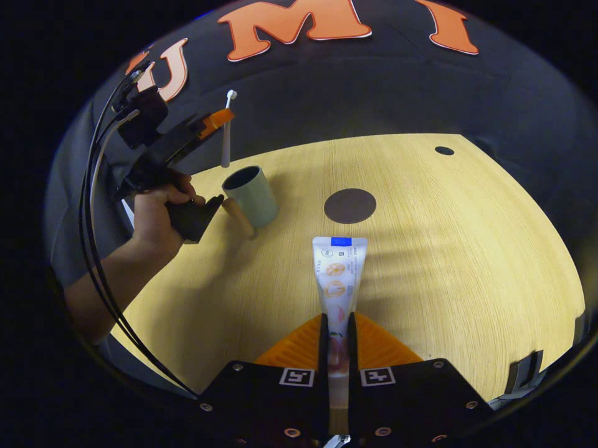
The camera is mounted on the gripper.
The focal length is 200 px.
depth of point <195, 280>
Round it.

34 centimeters

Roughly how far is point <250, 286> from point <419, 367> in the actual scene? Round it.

28 centimeters

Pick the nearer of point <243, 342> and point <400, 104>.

Point <243, 342>

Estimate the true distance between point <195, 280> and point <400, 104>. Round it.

69 centimeters

